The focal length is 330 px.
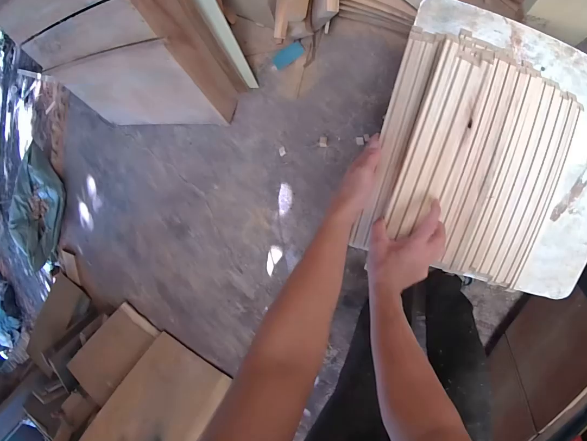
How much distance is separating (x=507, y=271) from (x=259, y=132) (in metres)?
0.880

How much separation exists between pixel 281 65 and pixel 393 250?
2.541 feet

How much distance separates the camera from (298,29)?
801 mm

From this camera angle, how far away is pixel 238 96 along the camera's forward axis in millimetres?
1091

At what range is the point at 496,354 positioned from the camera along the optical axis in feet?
3.095

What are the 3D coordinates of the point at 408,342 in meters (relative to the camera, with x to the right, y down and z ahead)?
(0.142, 0.161, 0.394)

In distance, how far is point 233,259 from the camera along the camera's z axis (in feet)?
4.384

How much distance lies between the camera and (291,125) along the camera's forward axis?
3.478 ft

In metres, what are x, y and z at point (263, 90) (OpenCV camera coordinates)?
(-0.114, -0.427, 1.060)

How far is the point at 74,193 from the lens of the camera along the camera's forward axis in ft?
5.656

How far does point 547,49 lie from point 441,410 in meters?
0.606

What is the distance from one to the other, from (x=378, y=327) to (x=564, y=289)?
47.1 centimetres

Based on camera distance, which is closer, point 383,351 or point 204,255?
point 383,351

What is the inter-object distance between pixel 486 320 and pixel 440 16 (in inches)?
41.28

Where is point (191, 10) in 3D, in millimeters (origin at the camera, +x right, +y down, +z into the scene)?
(-303, -528, 723)

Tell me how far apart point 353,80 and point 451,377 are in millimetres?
865

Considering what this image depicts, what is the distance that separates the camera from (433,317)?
2.653ft

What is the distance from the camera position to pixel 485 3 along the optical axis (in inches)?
28.29

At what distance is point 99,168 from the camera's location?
1.540 m
